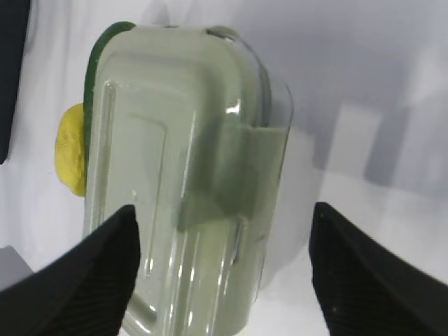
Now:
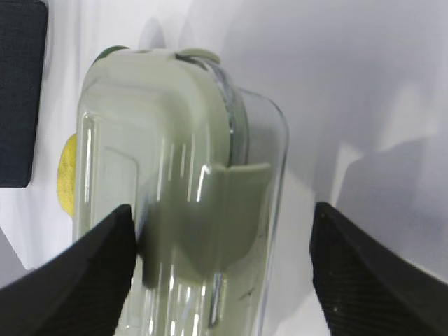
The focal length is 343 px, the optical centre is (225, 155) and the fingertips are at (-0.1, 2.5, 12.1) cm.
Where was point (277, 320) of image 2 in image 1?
[274, 270]
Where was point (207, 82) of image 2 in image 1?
[242, 55]
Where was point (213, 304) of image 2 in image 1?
[235, 245]
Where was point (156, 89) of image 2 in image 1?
[190, 61]
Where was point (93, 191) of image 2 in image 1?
[112, 156]
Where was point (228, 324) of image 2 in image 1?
[245, 263]
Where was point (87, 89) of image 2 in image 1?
[108, 59]
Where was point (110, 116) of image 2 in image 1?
[136, 85]
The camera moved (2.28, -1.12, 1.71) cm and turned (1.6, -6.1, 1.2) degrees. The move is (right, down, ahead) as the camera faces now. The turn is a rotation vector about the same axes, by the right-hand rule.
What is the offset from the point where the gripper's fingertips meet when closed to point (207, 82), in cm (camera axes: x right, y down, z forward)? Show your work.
In image 1: (242, 55)
Lens distortion: small
Without the rotation = (242, 55) rotated by (-1.6, 6.1, -1.2) degrees = (277, 64)
Shift in x = 277 − 207 = 70 px
Pixels from centre = 277 − 225 = 52 px
Depth = (focal length × move right − pixels from centre × move ahead) / shift = (343 × 2.28 − 52 × 1.71) / 70 = (782.04 − 88.92) / 70 = 693.12 / 70 = 9.9 cm
Right of the camera = (x − centre x) × depth / focal length = (207 − 225) × 9.9 / 343 = -0.5 cm
Down from the camera = (y − centre y) × depth / focal length = (82 − 155) × 9.9 / 343 = -2.1 cm
From the fingertips = (right, down, depth) − fingertips = (-0.5, -2.1, 9.9) − (-0.1, 2.5, 12.1) = (-0.4, -4.6, -2.2) cm
Would closing now pinch that exact spot? no
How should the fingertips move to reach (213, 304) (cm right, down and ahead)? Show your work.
In image 1: (235, 245)
Lens distortion: small
Without the rotation = (235, 245) rotated by (-1.6, 6.1, -1.2) degrees = (274, 256)
Shift in x = 274 − 213 = 61 px
Pixels from centre = 274 − 225 = 49 px
Depth = (focal length × move right − pixels from centre × move ahead) / shift = (343 × 2.28 − 49 × 1.71) / 61 = (782.04 − 83.79) / 61 = 698.25 / 61 = 11.4 cm
Right of the camera = (x − centre x) × depth / focal length = (213 − 225) × 11.4 / 343 = -0.4 cm
Down from the camera = (y − centre y) × depth / focal length = (304 − 155) × 11.4 / 343 = 5.0 cm
From the fingertips = (right, down, depth) − fingertips = (-0.4, 5.0, 11.4) − (-0.1, 2.5, 12.1) = (-0.3, 2.5, -0.7) cm
Would closing now pinch that exact spot? no
